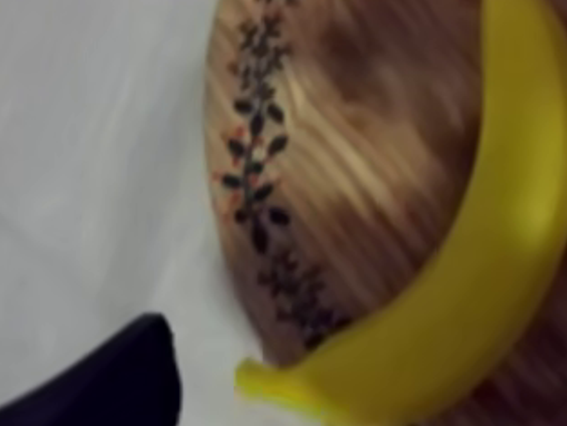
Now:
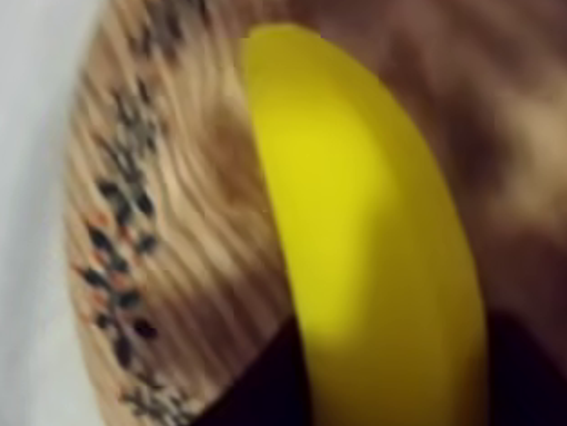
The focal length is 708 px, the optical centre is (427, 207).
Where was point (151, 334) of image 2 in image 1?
[284, 220]
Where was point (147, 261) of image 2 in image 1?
[279, 158]
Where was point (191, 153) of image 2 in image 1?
[312, 65]
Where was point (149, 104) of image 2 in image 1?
[274, 34]
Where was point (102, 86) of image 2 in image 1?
[234, 27]
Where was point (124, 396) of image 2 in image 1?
[261, 278]
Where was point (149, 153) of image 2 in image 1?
[276, 71]
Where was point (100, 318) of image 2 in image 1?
[238, 214]
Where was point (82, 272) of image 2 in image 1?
[222, 179]
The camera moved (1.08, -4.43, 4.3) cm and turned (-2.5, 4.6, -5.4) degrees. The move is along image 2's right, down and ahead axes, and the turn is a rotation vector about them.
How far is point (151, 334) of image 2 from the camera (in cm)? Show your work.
Same point in image 1: (284, 220)
Lens distortion: too large to triangulate
Estimated depth ~ 17.7 cm
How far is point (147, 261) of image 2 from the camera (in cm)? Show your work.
Same point in image 1: (279, 158)
Lens distortion: too large to triangulate
Estimated depth ~ 17.6 cm
